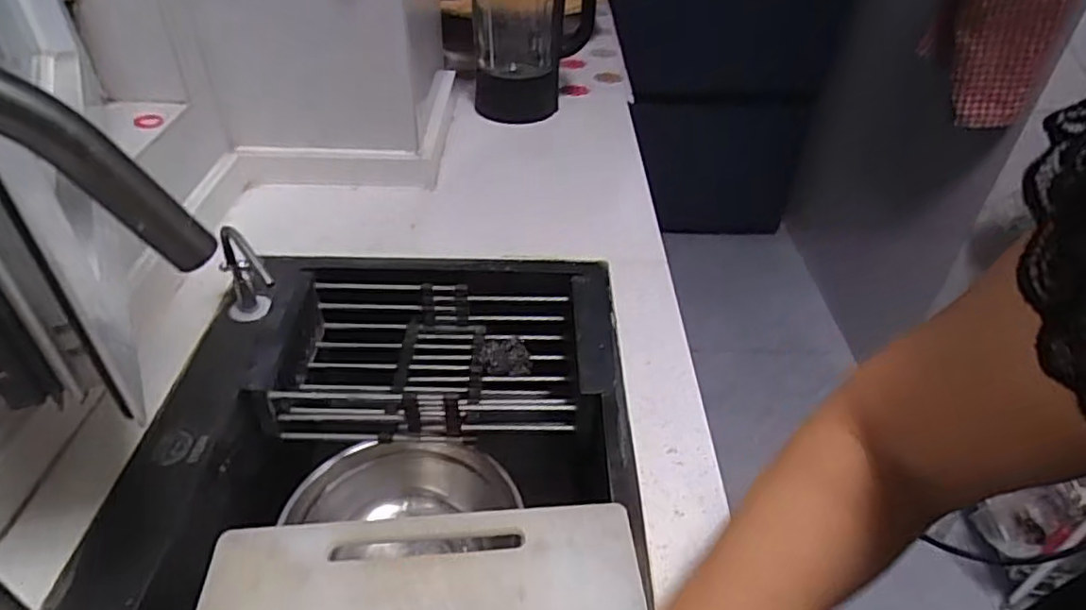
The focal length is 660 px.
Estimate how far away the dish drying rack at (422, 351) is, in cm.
77.1
